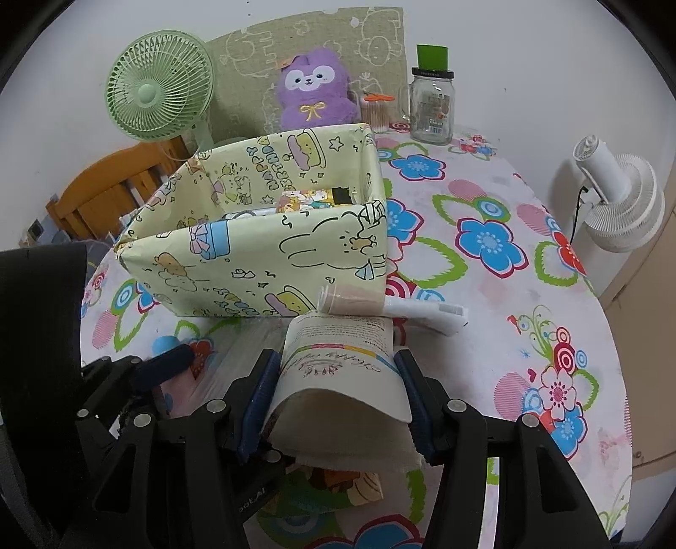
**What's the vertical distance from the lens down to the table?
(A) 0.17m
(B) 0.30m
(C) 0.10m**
(A)

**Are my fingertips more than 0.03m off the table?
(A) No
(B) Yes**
(B)

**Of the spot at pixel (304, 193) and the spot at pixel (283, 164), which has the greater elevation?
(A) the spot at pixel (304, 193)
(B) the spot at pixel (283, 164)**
(B)

